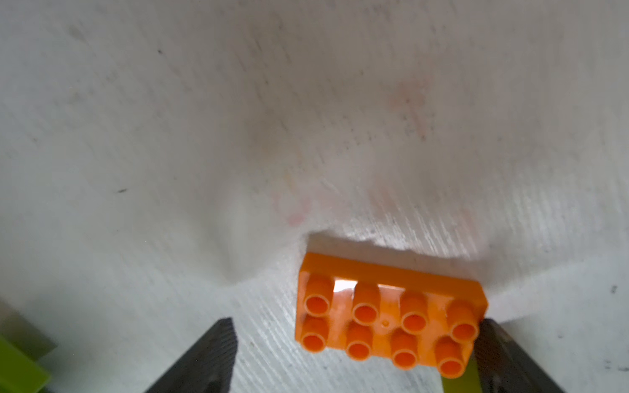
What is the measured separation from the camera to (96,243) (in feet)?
0.42

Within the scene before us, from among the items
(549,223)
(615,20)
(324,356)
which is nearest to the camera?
(615,20)

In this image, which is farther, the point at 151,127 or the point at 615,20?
the point at 151,127

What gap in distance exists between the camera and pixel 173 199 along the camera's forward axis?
0.373ft

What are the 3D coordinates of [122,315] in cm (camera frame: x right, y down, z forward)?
(-8.3, 4.8, 14.1)

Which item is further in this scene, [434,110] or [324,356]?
[324,356]

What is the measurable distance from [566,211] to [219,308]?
139 millimetres

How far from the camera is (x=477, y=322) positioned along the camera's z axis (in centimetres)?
9.1

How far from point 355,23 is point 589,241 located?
105 millimetres

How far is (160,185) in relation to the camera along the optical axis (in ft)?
0.37

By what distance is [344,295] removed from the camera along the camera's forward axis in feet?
0.33

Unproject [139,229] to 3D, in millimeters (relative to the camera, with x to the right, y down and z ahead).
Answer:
(-67, 12, 121)

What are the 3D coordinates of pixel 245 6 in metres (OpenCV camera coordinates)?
(-0.020, -0.053, 0.085)

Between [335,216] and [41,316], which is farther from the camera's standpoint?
[41,316]

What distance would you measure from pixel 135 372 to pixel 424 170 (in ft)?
0.54

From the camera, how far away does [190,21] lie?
0.293ft

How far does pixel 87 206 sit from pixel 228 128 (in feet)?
0.21

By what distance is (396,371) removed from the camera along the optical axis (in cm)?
12.6

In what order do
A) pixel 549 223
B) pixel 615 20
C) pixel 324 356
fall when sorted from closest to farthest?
pixel 615 20
pixel 549 223
pixel 324 356

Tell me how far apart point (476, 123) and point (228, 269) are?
105 millimetres

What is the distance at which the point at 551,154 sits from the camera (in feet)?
0.26

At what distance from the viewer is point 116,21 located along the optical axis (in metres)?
0.09

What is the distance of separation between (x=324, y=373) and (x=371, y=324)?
0.05 metres
